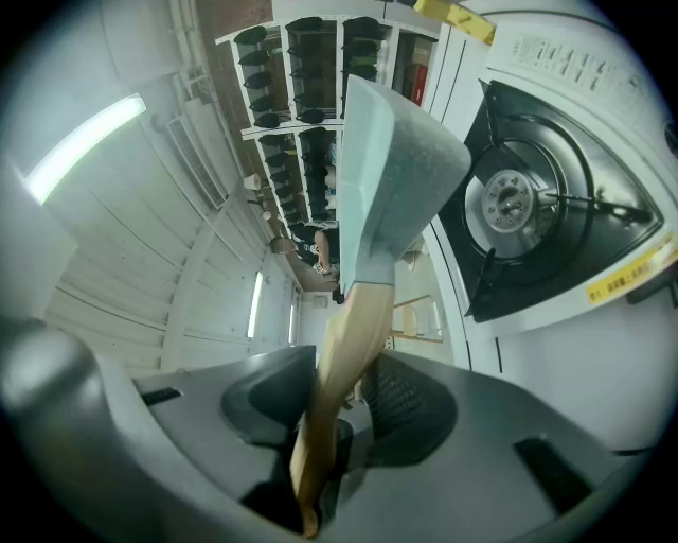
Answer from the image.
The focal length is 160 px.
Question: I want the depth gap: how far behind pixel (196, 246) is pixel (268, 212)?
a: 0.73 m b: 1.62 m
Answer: a: 0.73 m

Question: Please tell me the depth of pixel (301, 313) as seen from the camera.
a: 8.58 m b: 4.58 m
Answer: b: 4.58 m

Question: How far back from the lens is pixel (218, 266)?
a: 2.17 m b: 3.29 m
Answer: a: 2.17 m

